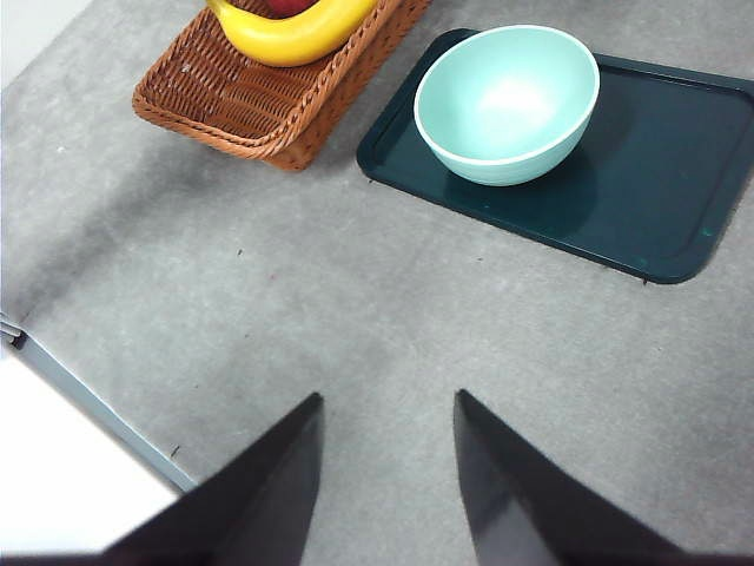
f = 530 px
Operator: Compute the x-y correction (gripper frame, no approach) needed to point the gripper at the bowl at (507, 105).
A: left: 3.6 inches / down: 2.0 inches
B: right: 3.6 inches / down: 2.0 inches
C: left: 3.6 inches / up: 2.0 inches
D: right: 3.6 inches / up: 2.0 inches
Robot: D
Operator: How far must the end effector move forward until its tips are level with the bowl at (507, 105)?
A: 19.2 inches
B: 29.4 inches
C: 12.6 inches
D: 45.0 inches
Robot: C
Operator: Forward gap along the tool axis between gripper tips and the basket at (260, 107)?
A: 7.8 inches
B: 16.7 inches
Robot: B
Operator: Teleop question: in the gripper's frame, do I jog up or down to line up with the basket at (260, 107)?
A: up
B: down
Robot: A
